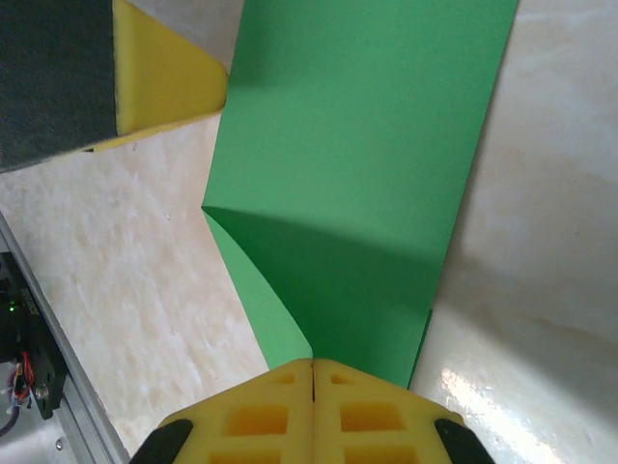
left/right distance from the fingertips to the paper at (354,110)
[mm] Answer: Right 15 millimetres
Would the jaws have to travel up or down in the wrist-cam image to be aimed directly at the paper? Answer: Up
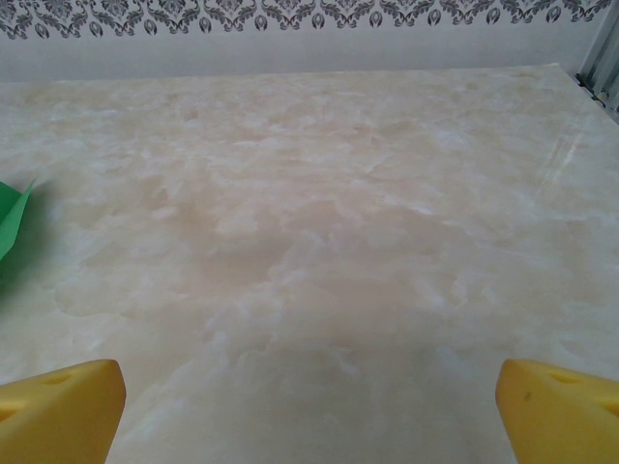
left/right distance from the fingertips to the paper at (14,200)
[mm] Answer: Left 212 millimetres
